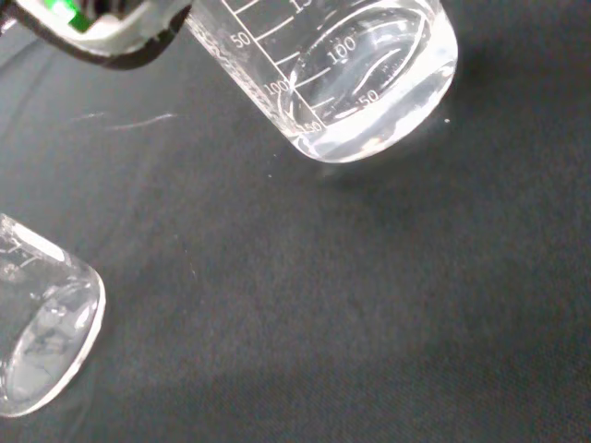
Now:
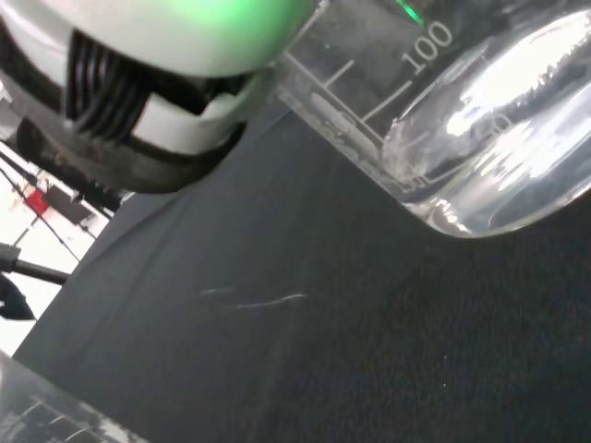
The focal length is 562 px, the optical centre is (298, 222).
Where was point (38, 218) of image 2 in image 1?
out of view
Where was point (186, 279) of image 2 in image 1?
[69, 105]
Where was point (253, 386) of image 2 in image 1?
[123, 191]
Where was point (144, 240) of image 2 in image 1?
[28, 70]
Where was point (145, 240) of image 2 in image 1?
[29, 70]
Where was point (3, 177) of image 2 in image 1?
out of view
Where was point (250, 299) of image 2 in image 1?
[126, 121]
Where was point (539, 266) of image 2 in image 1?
hidden
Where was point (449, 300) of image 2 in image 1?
hidden
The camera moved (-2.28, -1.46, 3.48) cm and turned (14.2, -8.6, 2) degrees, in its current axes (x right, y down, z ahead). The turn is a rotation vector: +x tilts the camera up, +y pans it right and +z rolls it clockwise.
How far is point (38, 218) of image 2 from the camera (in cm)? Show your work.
Same point in image 1: out of view, so can't triangulate
Depth by eye ≈ 440.3 cm
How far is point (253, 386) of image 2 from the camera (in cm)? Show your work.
Same point in image 1: (123, 191)
Lens distortion: small
With the camera's turn undone = (123, 191) rotated by (-14.2, 8.6, -2) degrees = (212, 335)
Disparity in y = 335 - 386 = -51 px
Pixels from centre = 335 - 222 = 113 px
Depth = (focal length * move down - pixels from centre * move ahead) / disparity = (562 * (-1.46) - 113 * 3.48) / (-51) = (-820.52 - 393.24) / (-51) = -1213.76 / (-51) = 23.8 cm
